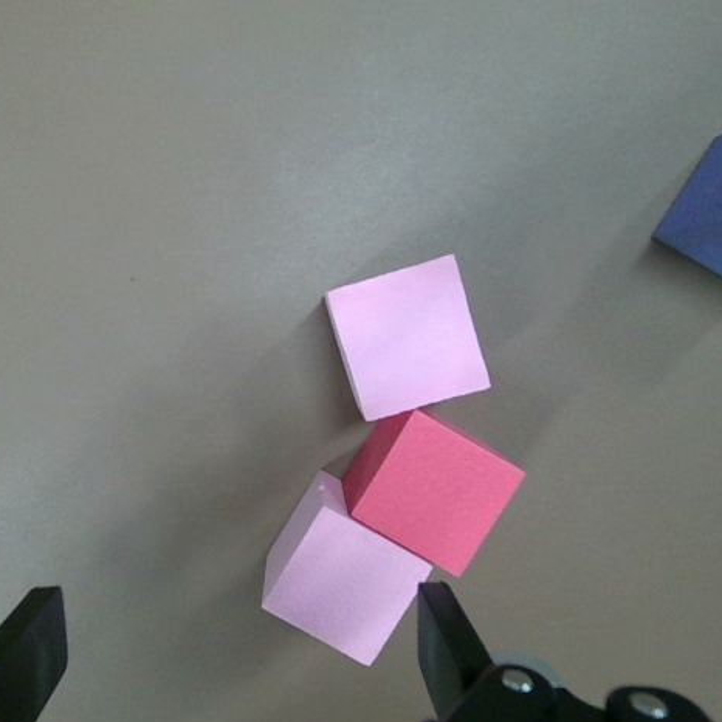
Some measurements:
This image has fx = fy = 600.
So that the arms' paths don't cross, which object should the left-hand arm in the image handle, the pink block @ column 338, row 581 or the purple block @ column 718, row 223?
the pink block

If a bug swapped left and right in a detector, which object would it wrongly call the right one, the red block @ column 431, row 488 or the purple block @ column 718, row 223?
the red block

